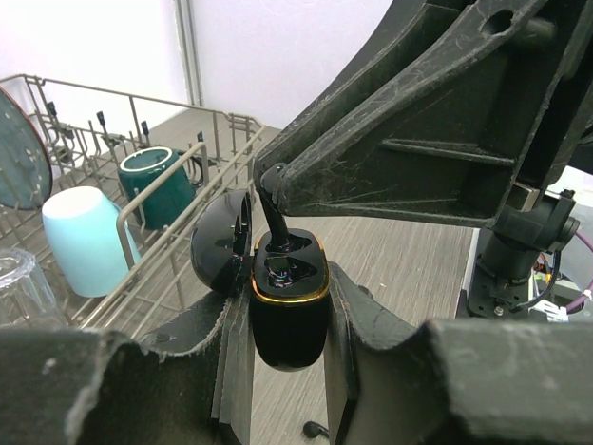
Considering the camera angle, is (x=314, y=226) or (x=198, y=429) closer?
(x=198, y=429)

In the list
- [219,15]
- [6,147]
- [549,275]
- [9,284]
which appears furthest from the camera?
[219,15]

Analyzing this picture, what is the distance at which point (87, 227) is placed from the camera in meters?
0.37

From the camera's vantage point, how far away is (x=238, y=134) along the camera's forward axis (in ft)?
2.70

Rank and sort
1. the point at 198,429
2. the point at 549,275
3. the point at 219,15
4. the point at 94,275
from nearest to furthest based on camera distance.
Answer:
the point at 198,429 < the point at 94,275 < the point at 549,275 < the point at 219,15

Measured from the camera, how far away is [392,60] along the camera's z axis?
129 mm

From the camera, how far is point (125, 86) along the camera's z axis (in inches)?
31.00

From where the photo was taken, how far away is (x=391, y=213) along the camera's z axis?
122 mm

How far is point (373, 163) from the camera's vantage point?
0.373ft

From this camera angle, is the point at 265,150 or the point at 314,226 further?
the point at 314,226

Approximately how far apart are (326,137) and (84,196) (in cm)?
35.8

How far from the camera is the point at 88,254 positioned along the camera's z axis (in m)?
0.38

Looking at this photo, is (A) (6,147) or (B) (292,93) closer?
(A) (6,147)

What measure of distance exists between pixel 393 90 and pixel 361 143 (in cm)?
1.8

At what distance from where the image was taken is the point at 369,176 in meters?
0.12

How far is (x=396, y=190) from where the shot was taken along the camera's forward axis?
0.402 feet

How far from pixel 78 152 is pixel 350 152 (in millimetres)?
715

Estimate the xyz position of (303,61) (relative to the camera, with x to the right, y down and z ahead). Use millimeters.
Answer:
(15, -340, 786)

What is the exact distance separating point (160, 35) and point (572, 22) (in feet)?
2.92

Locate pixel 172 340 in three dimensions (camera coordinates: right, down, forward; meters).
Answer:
(-0.023, 0.022, 0.070)

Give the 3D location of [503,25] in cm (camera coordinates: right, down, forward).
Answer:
(6.0, -5.7, 10.6)

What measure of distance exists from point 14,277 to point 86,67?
53.8 cm

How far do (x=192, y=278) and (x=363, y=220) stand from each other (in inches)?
11.04
